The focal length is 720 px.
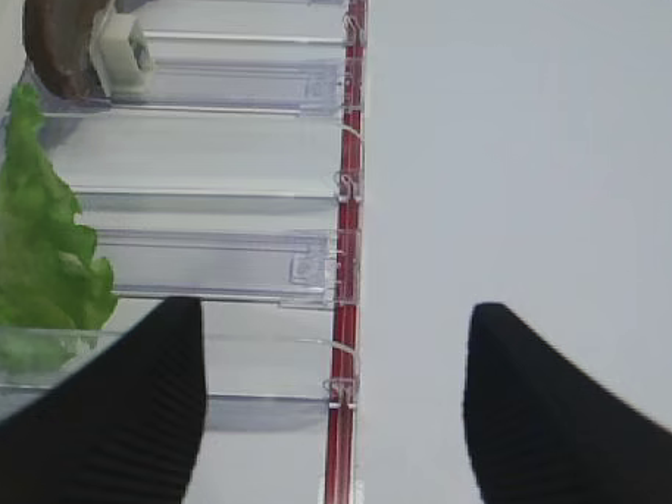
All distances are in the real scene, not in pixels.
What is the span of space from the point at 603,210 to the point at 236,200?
0.185 meters

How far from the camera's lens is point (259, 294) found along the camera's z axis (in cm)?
33.5

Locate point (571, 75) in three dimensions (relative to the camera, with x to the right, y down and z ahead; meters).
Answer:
(0.136, -0.102, 0.409)

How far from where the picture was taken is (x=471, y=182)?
1.209 feet

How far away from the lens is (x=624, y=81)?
1.333 feet

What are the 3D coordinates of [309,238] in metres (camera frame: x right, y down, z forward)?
(-0.013, -0.007, 0.351)

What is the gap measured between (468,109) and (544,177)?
0.059m

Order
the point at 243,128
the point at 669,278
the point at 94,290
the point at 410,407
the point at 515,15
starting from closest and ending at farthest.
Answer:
the point at 94,290, the point at 410,407, the point at 669,278, the point at 243,128, the point at 515,15

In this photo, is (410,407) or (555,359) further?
(410,407)

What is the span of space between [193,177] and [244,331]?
9.3 centimetres

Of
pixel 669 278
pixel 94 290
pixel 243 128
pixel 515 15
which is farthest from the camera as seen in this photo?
pixel 515 15

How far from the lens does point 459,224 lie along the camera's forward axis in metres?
0.356

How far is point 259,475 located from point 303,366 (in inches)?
1.87

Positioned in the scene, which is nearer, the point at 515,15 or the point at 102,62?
the point at 102,62

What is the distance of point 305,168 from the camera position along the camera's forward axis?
14.72 inches

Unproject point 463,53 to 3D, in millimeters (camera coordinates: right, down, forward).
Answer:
(76, -118, 419)

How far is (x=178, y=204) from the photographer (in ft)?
1.186

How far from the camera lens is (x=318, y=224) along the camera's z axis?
35.6cm

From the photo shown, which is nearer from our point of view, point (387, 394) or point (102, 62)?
point (387, 394)

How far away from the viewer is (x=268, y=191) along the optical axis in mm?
366

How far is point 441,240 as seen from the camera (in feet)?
1.150

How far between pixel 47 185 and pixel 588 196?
0.255 meters

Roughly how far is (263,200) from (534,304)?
0.461ft
